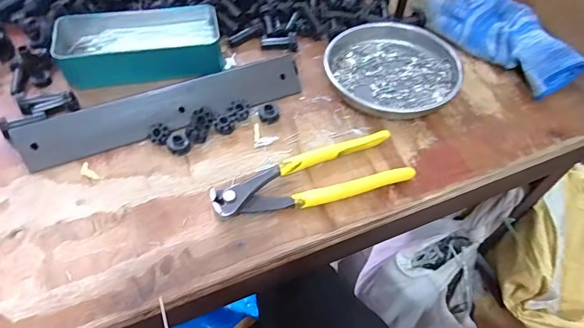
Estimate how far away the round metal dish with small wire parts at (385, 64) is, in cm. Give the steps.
Edge pixels: (325, 70), (463, 70)
Real span across the line of sight ≈ 13.7 cm
Span in the image = 463 − 325 = 138 px
Focal length ≈ 400 px
Depth = focal length × real span ÷ span in the image = 400 × 13.7 ÷ 138 = 39.7 cm
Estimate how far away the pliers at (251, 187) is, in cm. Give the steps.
Edge pixels: (222, 218), (403, 167)
Real span across the line of sight ≈ 15.6 cm
Span in the image = √((403 − 222)² + (218 − 167)²) = 188 px
Depth = focal length × real span ÷ span in the image = 400 × 15.6 ÷ 188 = 33.2 cm
